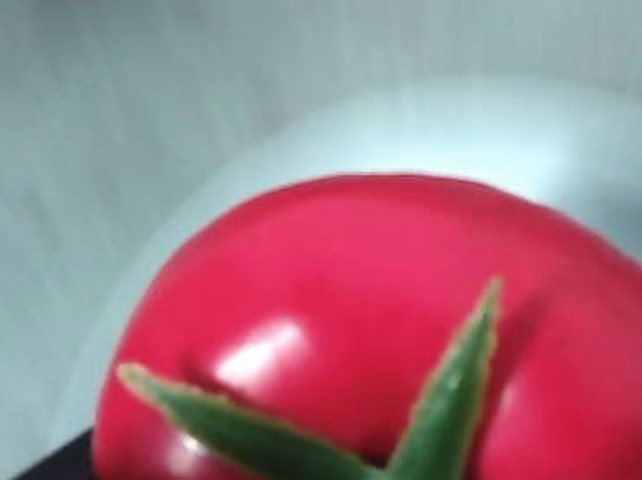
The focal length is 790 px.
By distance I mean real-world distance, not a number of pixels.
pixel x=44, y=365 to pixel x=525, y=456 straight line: 0.169 meters
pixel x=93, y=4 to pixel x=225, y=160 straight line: 0.061 meters
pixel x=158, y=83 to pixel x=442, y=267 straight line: 0.157 meters
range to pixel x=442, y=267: 0.076 meters
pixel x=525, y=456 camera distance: 0.070 meters
